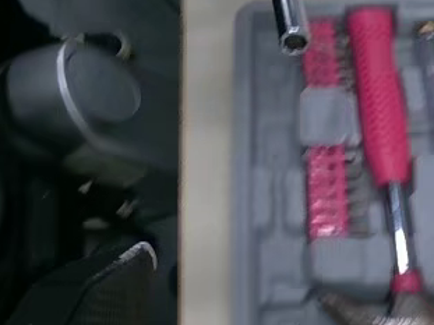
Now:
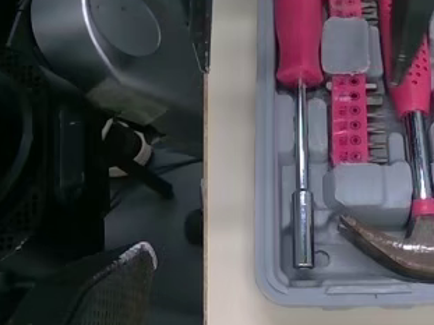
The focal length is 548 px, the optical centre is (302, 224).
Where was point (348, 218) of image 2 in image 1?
[327, 294]
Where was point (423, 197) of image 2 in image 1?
[404, 270]
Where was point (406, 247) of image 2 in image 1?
[388, 324]
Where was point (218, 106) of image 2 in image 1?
[194, 177]
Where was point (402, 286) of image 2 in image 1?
out of view
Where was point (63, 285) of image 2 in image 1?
on the gripper
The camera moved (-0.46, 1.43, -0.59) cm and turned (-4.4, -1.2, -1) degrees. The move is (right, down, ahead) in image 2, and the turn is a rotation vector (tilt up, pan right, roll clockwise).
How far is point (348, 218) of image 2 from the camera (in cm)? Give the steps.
Match in image 1: (327, 294)
Lens distortion: small
With the camera's turn undone = (327, 294) rotated by (4.4, 1.2, 1) degrees = (337, 252)
Parallax in y = 252 - 218 = 34 px
Pixels from centre = 252 - 224 = 28 px
Depth = (focal length * move down - pixels from centre * move ahead) / parallax = (548 * 1.43 - 28 * (-0.59)) / 34 = (783.64 - (-16.52)) / 34 = 800.16 / 34 = 23.5 cm
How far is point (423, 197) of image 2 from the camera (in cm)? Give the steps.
Match in image 1: (404, 270)
Lens distortion: small
With the camera's turn undone = (404, 270) rotated by (4.4, 1.2, 1) degrees = (415, 230)
Parallax in y = 230 - 197 = 33 px
Pixels from centre = 230 - 224 = 6 px
Depth = (focal length * move down - pixels from centre * move ahead) / parallax = (548 * 1.43 - 6 * (-0.59)) / 33 = (783.64 - (-3.54)) / 33 = 787.18 / 33 = 23.9 cm
